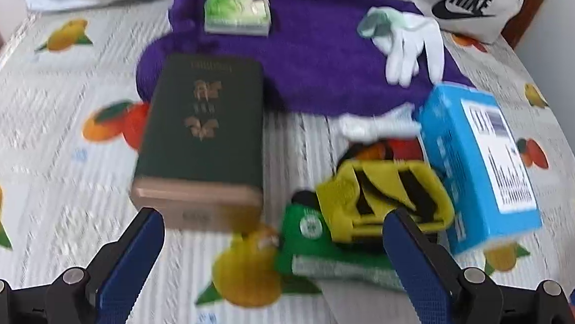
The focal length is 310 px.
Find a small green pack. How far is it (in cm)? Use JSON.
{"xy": [235, 13], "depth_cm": 33.2}
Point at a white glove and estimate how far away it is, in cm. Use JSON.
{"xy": [408, 40], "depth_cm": 32.6}
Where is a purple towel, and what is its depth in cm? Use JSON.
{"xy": [319, 40], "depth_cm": 36.3}
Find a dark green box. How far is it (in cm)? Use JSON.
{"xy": [204, 136], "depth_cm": 18.7}
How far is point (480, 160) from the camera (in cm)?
21.6
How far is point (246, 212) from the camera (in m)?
0.180
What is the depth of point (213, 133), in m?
0.190
